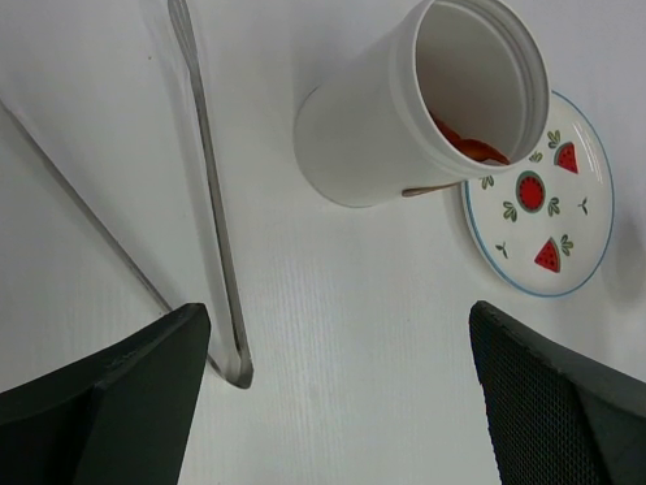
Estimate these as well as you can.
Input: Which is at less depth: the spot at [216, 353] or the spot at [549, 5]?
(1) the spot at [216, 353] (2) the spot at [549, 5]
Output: 1
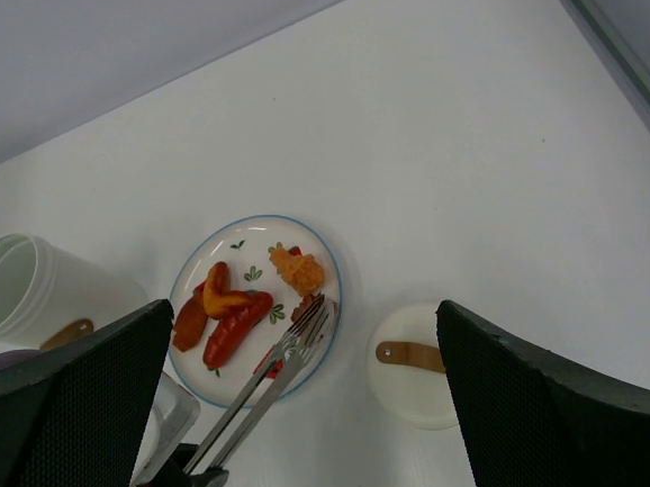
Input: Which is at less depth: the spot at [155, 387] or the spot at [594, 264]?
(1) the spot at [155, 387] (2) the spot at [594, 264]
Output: 1
